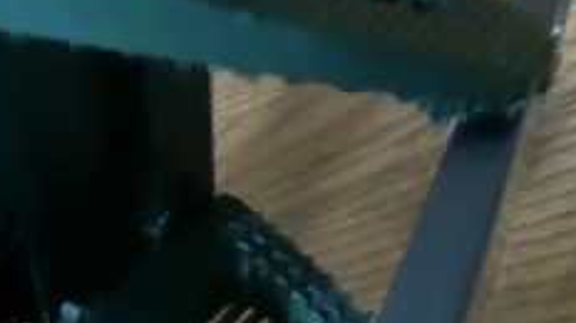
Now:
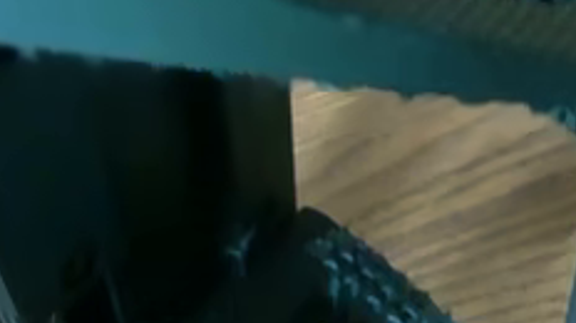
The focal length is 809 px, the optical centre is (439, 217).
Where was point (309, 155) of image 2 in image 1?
[249, 115]
